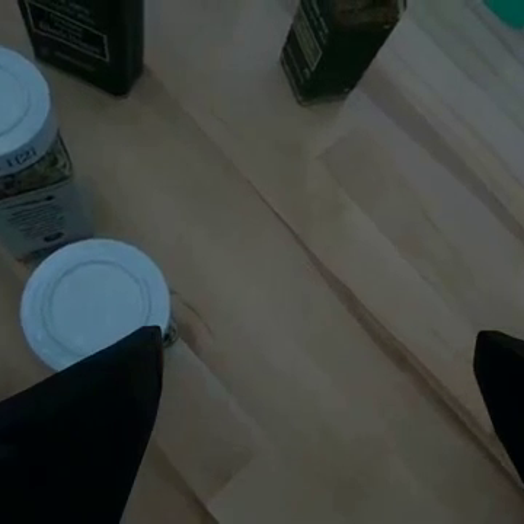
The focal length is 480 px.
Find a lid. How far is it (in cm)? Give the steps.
Pixel: (96, 291)
Edge pixels: (22, 323), (159, 272)
Size in the image = √((159 - 22)² + (323 - 272)²) = 146 px
Real size ≈ 4.3 cm
Depth = focal length · real size / size in the image = 480 · 4.3 / 146 = 14.1 cm
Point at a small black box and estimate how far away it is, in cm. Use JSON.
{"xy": [83, 31], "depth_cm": 24.1}
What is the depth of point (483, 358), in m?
0.10
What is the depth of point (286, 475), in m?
0.25
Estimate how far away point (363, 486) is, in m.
0.26
